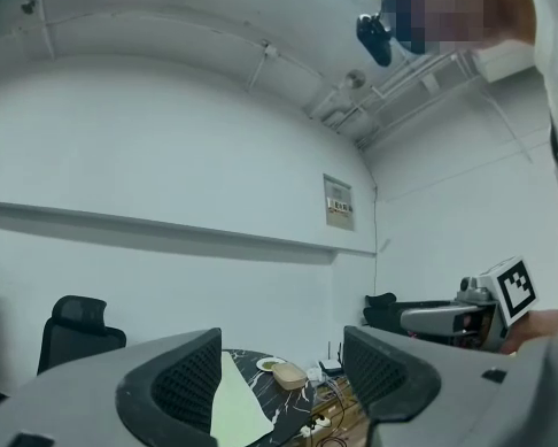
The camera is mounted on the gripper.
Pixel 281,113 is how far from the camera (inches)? 68.8 in
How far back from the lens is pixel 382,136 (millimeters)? 2212 mm
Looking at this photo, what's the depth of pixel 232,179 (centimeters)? 122.7 cm
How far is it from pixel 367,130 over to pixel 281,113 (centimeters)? 135.0 cm
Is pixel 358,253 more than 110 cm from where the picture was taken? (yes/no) yes
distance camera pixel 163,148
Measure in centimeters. 104.1 cm
